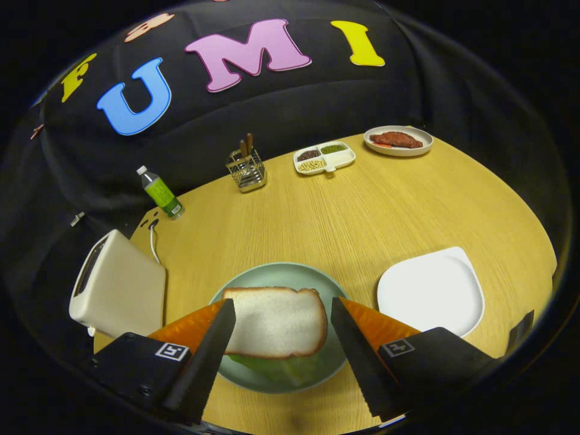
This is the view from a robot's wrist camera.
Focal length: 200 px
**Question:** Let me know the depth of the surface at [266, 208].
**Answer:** 425 mm

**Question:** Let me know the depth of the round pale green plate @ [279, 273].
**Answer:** 258 mm

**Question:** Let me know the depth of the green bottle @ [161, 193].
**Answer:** 496 mm

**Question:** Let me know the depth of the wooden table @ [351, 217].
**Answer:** 322 mm

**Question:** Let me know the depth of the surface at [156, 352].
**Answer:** 54 mm

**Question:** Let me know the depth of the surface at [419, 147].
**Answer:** 360 mm

